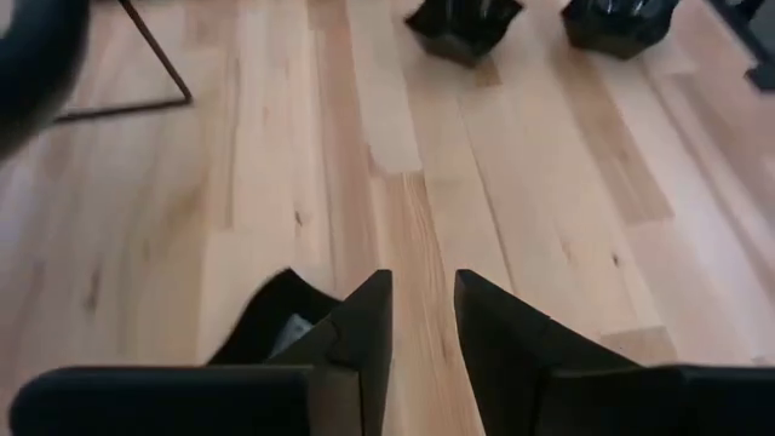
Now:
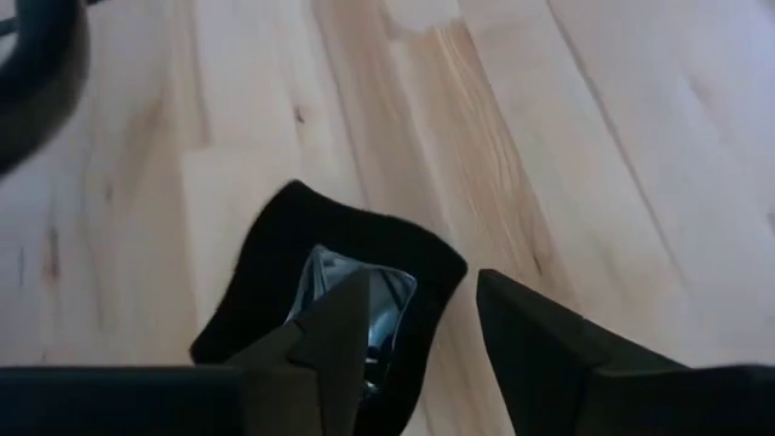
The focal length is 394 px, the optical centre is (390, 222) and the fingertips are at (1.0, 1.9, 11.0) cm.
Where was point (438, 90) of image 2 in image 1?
[398, 218]
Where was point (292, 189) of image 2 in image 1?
[285, 275]
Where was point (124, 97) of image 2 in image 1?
[172, 183]
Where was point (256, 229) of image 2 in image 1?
[255, 301]
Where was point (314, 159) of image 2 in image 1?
[304, 252]
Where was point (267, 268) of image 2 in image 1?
[257, 328]
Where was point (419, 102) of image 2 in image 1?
[383, 224]
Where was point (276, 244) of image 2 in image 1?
[267, 311]
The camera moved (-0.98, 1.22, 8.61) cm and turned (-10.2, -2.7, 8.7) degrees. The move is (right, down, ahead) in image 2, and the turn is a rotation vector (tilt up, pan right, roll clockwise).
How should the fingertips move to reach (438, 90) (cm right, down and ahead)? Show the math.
Same point in image 1: (398, 218)
Lens distortion: small
Corrected for the turn = (398, 218) rotated by (10.2, 2.7, -8.7) degrees = (411, 145)
Parallax in y = 145 − 90 = 55 px
Pixels from centre = 145 − 222 = -77 px
Depth = (focal length × move down − pixels from centre × move ahead) ÷ parallax = (394 × 1.22 − (-77) × 8.61) ÷ 55 = (480.68 − (-662.97)) ÷ 55 = 1143.65 ÷ 55 = 20.8 cm
Right of the camera = (x − centre x) × depth ÷ focal length = (438 − 390) × 20.8 ÷ 394 = 2.5 cm
Down from the camera = (y − centre y) × depth ÷ focal length = (90 − 222) × 20.8 ÷ 394 = -7.0 cm
Offset = (right, down, depth) − fingertips = (2.5, -7.0, 20.8) − (1.0, 1.9, 11.0) = (1.5, -8.9, 9.8) cm
Would the fingertips close on that exact spot? no
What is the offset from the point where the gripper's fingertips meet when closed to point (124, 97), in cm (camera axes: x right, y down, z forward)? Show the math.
Same point in image 1: (172, 183)
Lens distortion: small
Corrected for the turn = (172, 183) rotated by (10.2, 2.7, -8.7) degrees = (182, 145)
Parallax in x = 182 − 124 = 58 px
Pixels from centre = 182 − 390 = -208 px
Depth = (focal length × move right − pixels from centre × move ahead) ÷ parallax = (394 × (-0.98) − (-208) × 8.61) ÷ 58 = (-386.12 − (-1790.88)) ÷ 58 = 1404.76 ÷ 58 = 24.2 cm
Right of the camera ≈ -16.6 cm
Down from the camera ≈ -7.7 cm
Offset = (right, down, depth) − fingertips = (-16.6, -7.7, 24.2) − (1.0, 1.9, 11.0) = (-17.6, -9.6, 13.2) cm
Would the fingertips close on that exact spot? no
